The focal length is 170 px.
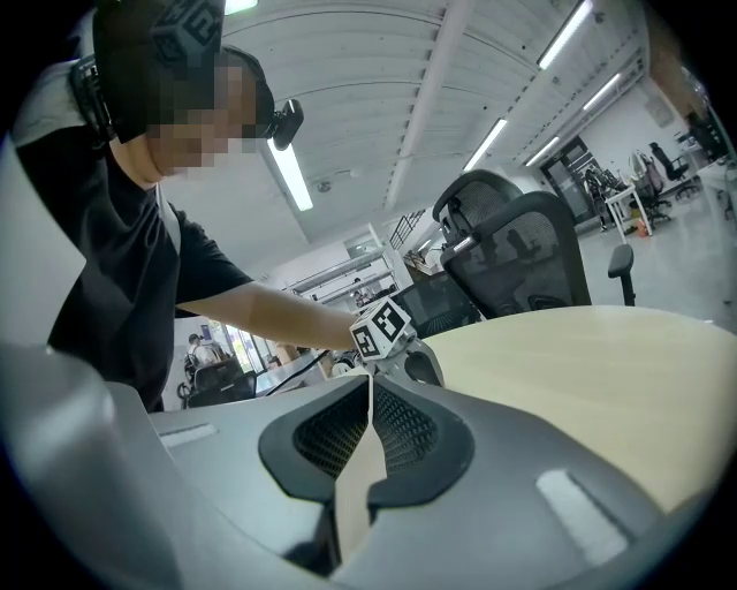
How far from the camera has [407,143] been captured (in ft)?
6.67

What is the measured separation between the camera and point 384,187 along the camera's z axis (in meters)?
3.04

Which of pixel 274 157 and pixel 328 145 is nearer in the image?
pixel 274 157

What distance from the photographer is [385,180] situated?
283.9cm

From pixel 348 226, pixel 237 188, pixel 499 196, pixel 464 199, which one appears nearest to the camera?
pixel 499 196

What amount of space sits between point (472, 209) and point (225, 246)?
343.4cm

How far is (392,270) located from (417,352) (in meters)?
3.22

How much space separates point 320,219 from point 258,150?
1.98 metres

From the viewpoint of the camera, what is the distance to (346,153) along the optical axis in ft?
6.37

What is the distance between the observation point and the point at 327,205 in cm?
287.1

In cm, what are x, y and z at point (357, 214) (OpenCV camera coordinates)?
(-31.4, -168.6, 362.3)

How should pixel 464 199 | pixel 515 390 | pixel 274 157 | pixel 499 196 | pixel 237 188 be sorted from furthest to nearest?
pixel 237 188, pixel 274 157, pixel 464 199, pixel 499 196, pixel 515 390

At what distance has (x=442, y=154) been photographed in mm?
2558

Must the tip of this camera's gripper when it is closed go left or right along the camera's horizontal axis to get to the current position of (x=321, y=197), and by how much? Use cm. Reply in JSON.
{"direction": "left", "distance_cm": 81.4}

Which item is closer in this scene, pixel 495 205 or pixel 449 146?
pixel 495 205

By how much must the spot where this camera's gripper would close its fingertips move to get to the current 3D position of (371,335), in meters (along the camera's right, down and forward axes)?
(0.006, 0.016, 0.162)

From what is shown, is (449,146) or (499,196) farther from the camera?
(449,146)

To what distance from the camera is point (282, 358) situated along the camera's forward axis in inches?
260.59

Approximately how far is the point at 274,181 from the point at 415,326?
213.2 cm

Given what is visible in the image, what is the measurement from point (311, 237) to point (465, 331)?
3.67 meters

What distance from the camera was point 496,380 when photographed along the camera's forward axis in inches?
9.99

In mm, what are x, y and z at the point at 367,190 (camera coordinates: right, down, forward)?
(-74, -1870, 2955)

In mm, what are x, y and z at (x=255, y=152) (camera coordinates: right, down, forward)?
(-1110, -1323, 1203)

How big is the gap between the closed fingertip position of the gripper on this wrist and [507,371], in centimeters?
31.3

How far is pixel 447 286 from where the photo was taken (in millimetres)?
1336

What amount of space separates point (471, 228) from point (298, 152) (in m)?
2.18

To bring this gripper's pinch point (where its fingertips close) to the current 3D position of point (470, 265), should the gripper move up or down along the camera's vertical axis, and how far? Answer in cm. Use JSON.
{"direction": "up", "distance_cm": 14.8}
